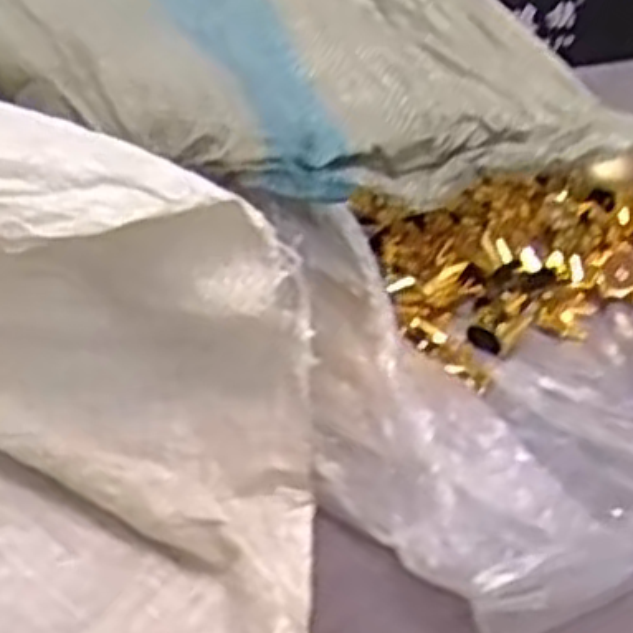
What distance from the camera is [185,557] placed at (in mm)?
473

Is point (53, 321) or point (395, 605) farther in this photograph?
point (53, 321)

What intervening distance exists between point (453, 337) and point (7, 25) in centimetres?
26.9

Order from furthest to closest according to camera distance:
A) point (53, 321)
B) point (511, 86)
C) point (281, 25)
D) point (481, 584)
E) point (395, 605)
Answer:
point (511, 86) → point (281, 25) → point (53, 321) → point (395, 605) → point (481, 584)

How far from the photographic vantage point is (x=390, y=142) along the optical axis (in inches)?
20.99

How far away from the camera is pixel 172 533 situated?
0.463m

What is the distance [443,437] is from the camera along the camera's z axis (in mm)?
475

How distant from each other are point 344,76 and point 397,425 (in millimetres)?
186

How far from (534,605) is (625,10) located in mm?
537

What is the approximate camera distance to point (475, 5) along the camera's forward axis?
0.697m

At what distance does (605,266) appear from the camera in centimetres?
60.2

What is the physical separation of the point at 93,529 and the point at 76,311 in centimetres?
9.4

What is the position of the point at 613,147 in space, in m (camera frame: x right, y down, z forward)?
(0.151, -0.086, 0.574)

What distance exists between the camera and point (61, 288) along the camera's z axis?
0.504m

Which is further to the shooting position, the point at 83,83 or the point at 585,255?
the point at 585,255

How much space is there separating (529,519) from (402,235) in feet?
0.734

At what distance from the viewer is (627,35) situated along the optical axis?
0.844 m

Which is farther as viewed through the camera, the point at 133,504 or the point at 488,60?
the point at 488,60

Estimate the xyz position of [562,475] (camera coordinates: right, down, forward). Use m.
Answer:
(0.112, 0.072, 0.520)

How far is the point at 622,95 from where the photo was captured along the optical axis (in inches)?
33.89

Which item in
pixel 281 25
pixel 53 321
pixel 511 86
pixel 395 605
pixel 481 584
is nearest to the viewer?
pixel 481 584

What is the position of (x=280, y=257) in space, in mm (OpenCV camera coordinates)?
(-14, -23, 440)

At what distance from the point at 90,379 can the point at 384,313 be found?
13.6 cm
